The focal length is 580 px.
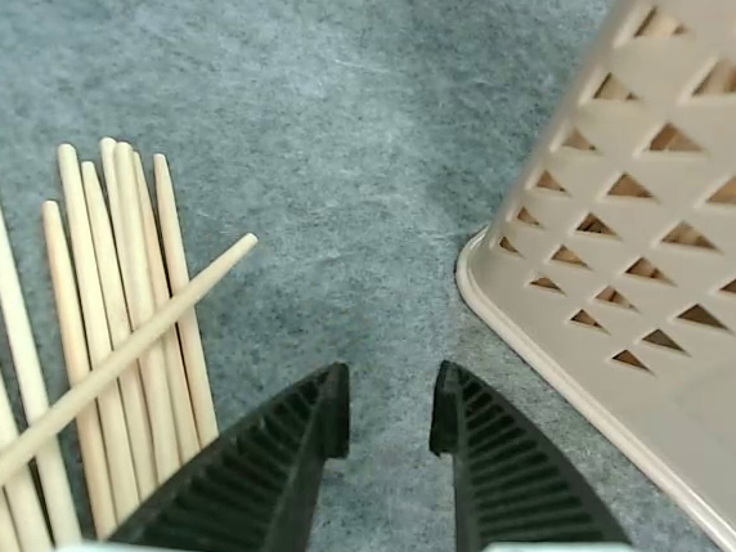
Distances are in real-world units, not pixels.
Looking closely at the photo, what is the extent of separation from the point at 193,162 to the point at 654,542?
19.0 cm

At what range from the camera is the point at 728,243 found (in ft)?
0.371

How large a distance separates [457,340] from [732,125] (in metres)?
0.108

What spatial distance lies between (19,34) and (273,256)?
0.428 feet

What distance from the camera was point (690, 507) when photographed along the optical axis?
0.172m

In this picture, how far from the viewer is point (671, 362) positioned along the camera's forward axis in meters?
0.146

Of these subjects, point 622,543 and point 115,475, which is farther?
point 115,475

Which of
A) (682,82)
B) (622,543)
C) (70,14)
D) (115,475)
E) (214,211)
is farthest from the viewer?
(70,14)

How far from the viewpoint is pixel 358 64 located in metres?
0.241

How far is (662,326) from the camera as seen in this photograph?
0.461ft

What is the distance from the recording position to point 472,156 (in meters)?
0.228

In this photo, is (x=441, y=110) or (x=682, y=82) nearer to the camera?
(x=682, y=82)

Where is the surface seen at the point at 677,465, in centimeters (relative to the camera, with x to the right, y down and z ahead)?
(9.2, 5.6, 17.0)

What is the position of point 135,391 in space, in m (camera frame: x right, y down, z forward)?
(-0.064, 0.032, 0.163)

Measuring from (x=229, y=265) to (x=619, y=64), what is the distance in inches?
4.74

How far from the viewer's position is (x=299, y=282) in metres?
0.191

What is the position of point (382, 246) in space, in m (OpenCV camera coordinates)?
(0.005, -0.010, 0.202)

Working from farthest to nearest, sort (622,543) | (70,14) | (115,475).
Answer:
(70,14) > (115,475) > (622,543)

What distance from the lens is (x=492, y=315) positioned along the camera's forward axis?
192 mm

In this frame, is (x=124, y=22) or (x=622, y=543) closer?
(x=622, y=543)

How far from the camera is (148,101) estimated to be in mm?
214

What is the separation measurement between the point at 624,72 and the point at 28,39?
0.211 m

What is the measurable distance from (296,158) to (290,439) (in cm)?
13.1
